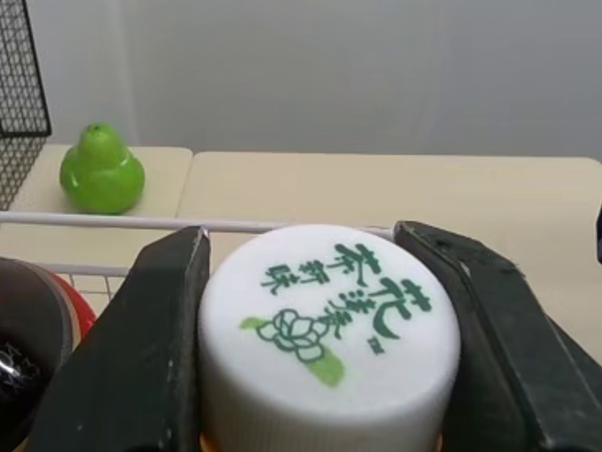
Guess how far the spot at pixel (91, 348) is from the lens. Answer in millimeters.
66 mm
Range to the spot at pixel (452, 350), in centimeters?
7.5 cm
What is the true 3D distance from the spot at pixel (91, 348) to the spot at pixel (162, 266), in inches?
0.7 in
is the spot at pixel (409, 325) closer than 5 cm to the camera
no
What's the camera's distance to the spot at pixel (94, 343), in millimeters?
67 mm
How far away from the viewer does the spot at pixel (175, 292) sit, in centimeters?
7.6 cm
